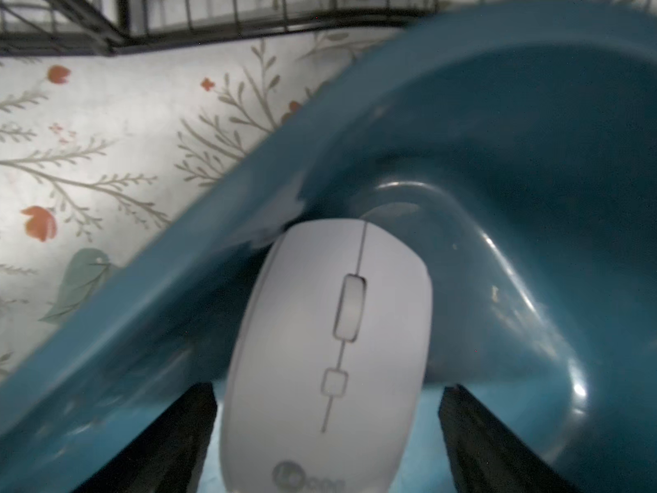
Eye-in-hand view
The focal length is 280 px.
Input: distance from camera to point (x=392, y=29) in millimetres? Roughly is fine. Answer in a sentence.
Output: From the lens, point (x=392, y=29) is about 91 millimeters away.
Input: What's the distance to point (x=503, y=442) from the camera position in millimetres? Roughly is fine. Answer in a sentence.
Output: The distance from the camera to point (x=503, y=442) is 69 millimeters.
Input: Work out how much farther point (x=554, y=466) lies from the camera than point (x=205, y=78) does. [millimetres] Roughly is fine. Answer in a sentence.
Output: The offset in depth of point (x=554, y=466) relative to point (x=205, y=78) is 22 millimeters.
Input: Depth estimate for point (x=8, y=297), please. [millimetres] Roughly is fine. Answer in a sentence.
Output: From where the picture was taken, point (x=8, y=297) is about 97 millimeters away.
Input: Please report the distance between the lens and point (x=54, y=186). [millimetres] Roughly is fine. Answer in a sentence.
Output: The depth of point (x=54, y=186) is 94 millimeters.
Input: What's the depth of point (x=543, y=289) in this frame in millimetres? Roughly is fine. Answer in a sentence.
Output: From the viewpoint of this photo, point (x=543, y=289) is 103 millimeters away.
